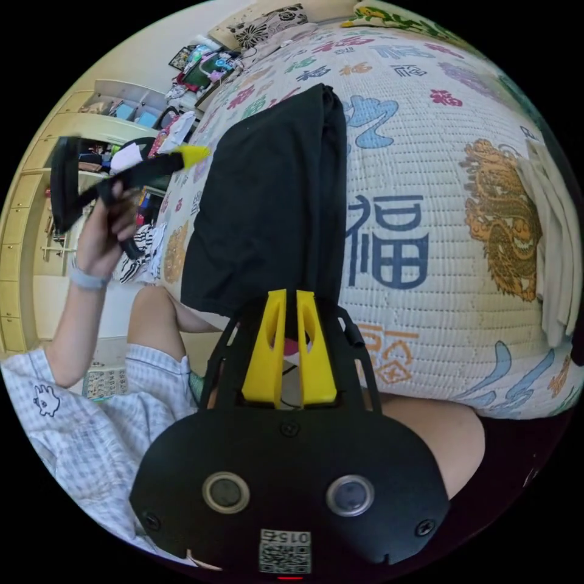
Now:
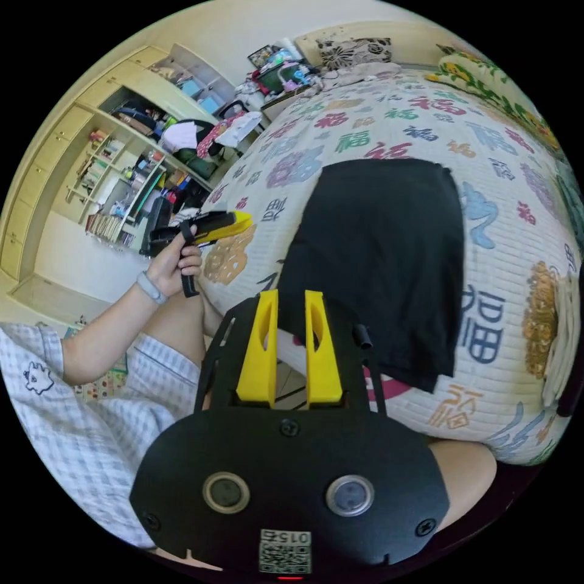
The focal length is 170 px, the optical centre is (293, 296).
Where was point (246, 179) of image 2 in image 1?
[181, 181]
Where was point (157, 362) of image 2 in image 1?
[138, 362]
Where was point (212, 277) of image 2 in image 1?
[169, 279]
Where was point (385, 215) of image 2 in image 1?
[253, 167]
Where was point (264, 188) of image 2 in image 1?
[191, 184]
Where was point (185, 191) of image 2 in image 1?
[149, 207]
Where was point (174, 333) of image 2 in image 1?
[147, 335]
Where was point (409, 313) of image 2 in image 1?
[285, 253]
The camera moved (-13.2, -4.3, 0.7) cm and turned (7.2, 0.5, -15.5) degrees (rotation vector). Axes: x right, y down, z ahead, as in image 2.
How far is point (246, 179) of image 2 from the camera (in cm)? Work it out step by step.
Same point in image 1: (181, 181)
Lens distortion: too large to triangulate
Estimated depth ~ 51.7 cm
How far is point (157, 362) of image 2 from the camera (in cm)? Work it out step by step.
Same point in image 1: (138, 362)
Lens distortion: too large to triangulate
Estimated depth ~ 25.6 cm
